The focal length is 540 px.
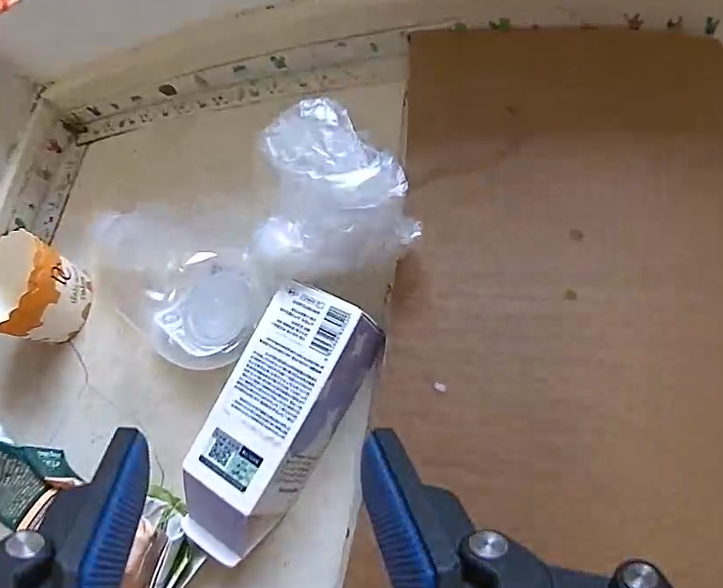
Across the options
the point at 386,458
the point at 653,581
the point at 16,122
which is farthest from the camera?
the point at 16,122

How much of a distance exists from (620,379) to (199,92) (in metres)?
0.271

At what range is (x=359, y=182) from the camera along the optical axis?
0.612ft

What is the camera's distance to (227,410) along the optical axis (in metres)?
0.188

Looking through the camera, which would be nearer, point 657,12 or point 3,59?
point 657,12

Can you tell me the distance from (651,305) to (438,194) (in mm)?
96

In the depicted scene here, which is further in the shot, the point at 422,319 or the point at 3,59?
the point at 3,59

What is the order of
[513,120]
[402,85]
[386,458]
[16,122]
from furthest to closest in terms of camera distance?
[16,122], [402,85], [513,120], [386,458]

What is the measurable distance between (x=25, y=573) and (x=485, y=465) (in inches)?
5.95

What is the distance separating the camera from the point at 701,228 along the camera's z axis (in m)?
0.180

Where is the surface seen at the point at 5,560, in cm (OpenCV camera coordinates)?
(-5.3, 4.2, 6.2)

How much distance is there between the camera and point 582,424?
0.174m

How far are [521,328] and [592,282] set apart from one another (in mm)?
33

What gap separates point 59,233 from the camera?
0.306m

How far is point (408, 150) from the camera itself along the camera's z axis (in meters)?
0.229

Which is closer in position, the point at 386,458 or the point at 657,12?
the point at 386,458

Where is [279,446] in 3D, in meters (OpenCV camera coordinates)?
(-0.027, 0.052, 0.178)

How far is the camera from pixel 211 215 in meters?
0.267

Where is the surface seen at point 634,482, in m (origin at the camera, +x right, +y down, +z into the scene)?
(0.097, 0.063, 0.161)

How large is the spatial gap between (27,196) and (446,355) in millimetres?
280

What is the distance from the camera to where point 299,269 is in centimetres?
19.5

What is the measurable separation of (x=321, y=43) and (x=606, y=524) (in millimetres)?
253

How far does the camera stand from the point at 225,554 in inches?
7.40
